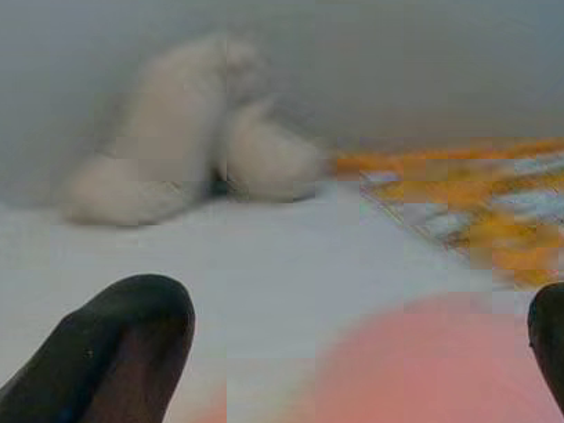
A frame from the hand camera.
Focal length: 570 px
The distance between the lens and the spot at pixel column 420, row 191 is 103.7 cm.
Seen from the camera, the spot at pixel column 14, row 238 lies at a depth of 94.7 cm.
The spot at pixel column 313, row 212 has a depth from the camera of 99.1 cm.
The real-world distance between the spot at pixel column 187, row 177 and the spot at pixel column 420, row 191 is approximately 42.5 cm.
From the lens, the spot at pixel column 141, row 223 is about 97.1 cm away.
